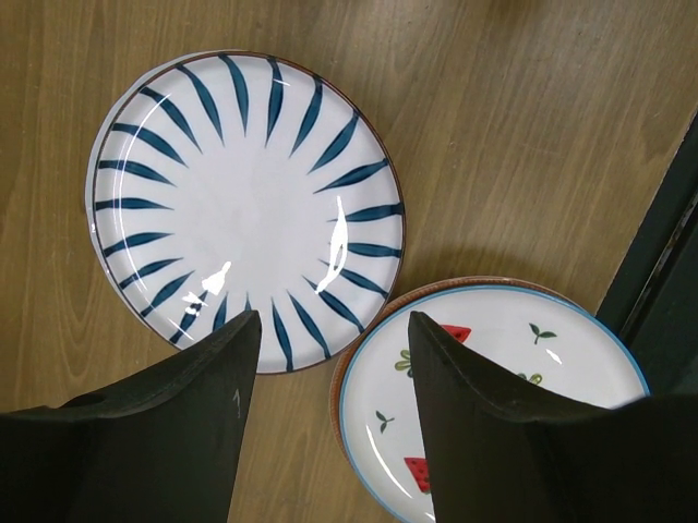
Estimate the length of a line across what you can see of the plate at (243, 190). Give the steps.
True size ≈ 20.5 cm
Edge pixels: (90, 162), (402, 254)
Apparent size = √((402 − 90)² + (254 − 162)²) = 325 px
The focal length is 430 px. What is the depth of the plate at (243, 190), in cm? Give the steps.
Depth = focal length × true size / apparent size = 430 × 20.5 / 325 = 27.1 cm
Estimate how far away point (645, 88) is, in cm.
26.2
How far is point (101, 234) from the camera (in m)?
0.281
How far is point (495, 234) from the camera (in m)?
0.299
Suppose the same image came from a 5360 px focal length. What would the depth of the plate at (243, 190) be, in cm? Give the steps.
Depth = focal length × true size / apparent size = 5360 × 20.5 / 325 = 338.1 cm
